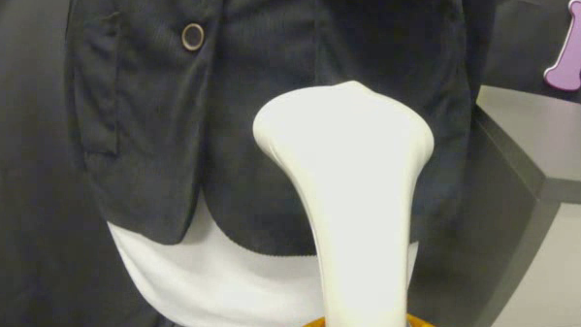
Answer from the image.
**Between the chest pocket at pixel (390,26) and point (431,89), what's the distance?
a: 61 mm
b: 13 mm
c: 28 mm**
a: 61 mm

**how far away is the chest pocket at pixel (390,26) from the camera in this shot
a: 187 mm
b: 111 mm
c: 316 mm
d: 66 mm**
a: 187 mm

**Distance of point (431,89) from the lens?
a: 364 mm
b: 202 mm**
b: 202 mm

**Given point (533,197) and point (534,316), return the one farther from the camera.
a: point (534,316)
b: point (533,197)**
a: point (534,316)

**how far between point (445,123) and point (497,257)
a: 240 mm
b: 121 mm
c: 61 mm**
b: 121 mm

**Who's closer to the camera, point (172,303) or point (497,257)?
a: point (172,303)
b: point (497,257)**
b: point (497,257)

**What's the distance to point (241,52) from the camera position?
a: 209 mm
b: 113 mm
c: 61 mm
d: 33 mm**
a: 209 mm

